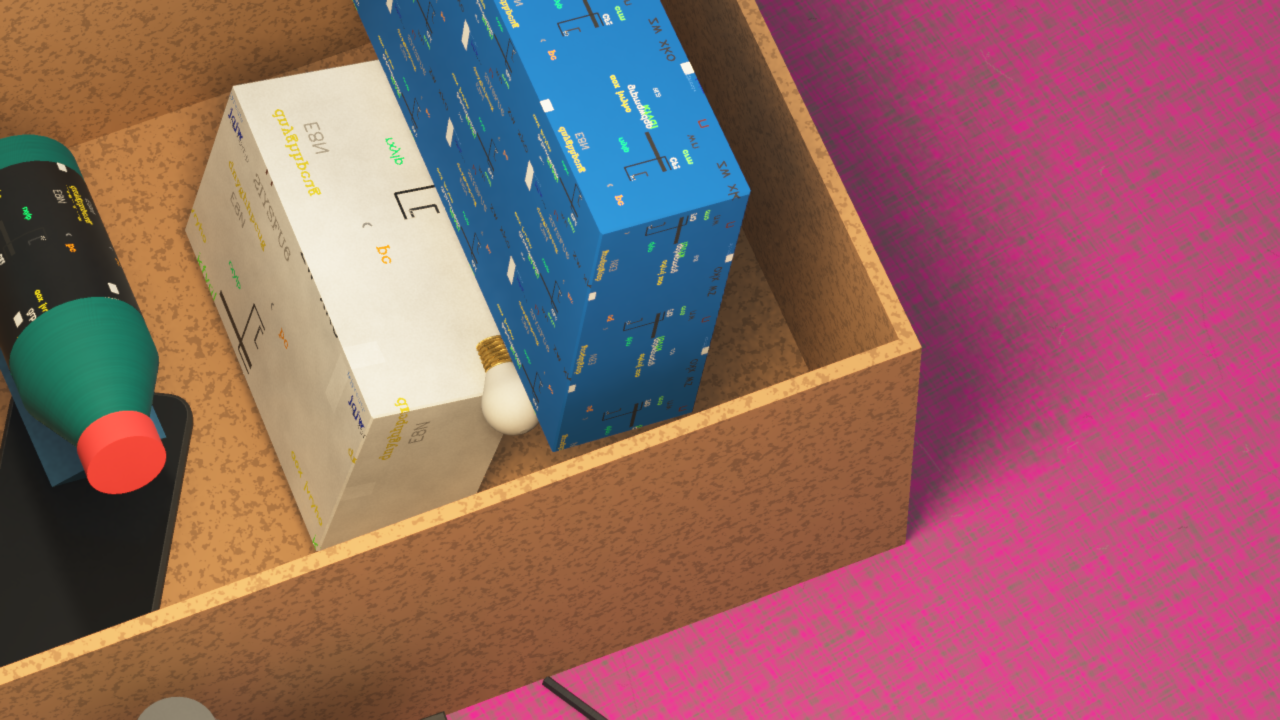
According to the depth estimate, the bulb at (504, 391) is 6 ft from the camera.
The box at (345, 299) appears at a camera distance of 6 ft.
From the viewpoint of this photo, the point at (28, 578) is 6 ft away.
